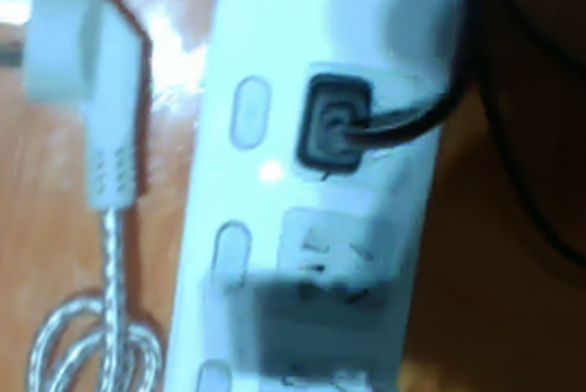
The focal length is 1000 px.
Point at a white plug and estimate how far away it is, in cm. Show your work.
Position in the image: (82, 49)
Opposite edges: (47, 103), (144, 41)
Size in the image = √((144 − 47)² + (103 − 41)²) = 115 px
Actual size ≈ 3.3 cm
Distance from the camera = focal length × actual size ÷ size in the image = 1000 × 3.3 ÷ 115 = 28.7 cm
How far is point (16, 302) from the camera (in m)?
0.328
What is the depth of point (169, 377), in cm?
30.1
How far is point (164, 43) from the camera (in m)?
0.314
